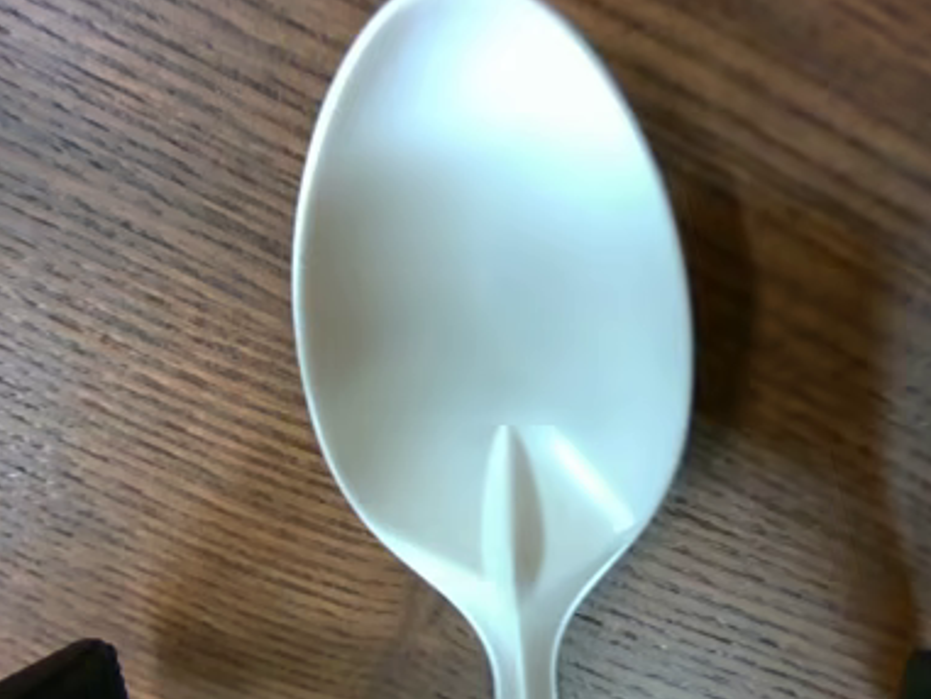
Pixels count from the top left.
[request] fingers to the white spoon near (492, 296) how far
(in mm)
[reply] It's 48 mm.
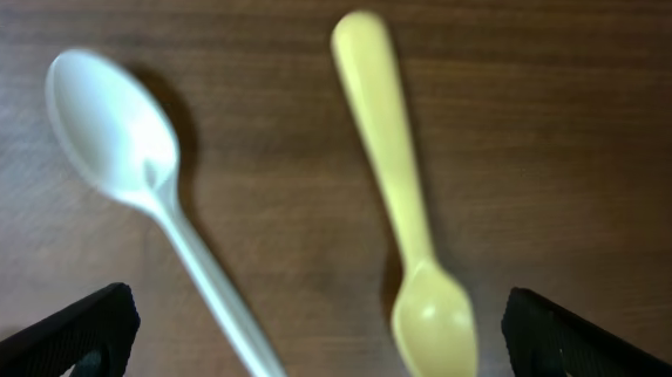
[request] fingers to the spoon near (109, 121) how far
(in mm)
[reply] It's 107 mm.
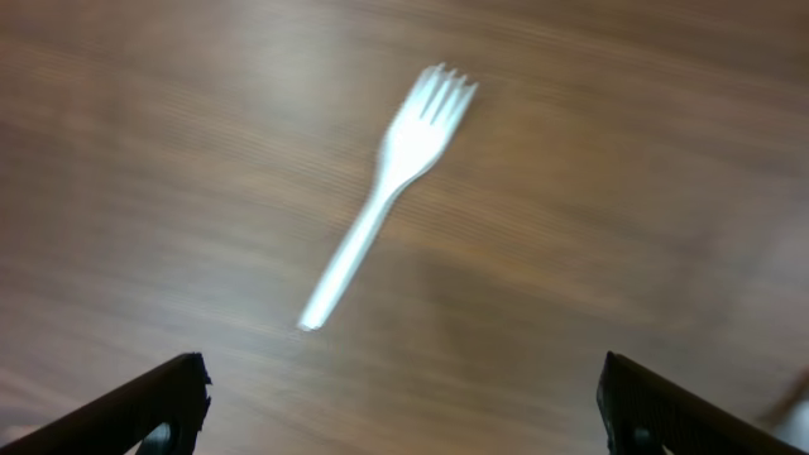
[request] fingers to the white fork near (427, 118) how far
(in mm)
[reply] It's 158 mm.
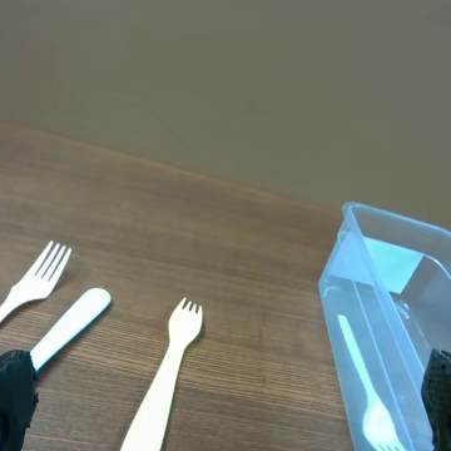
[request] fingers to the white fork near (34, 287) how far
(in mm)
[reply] It's 283 mm.
